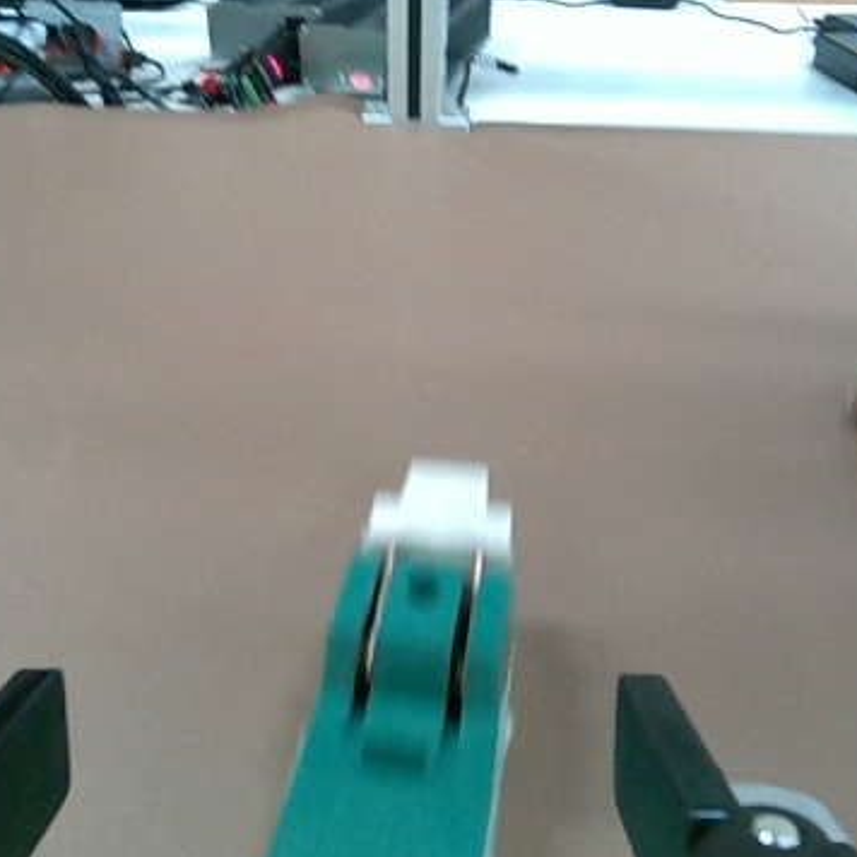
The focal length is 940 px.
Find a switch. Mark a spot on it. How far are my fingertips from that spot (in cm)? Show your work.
Where the fingertips would meet: at (341, 726), depth: about 16.4 cm
Switch: at (398, 810), depth: about 19.6 cm
Forward = object depth - fingertip depth = 19.6 - 16.4 = 3.2 cm
Right of the fingertips: about 1.0 cm
Down from the fingertips: about 3.0 cm
Distance = sqrt(forward^2 + right^2 + down^2) = sqrt(3.2^2 + 1.0^2 + 3.0^2) = 4.5 cm
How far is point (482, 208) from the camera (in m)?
0.566
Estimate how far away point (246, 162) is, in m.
0.636
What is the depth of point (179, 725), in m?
0.250
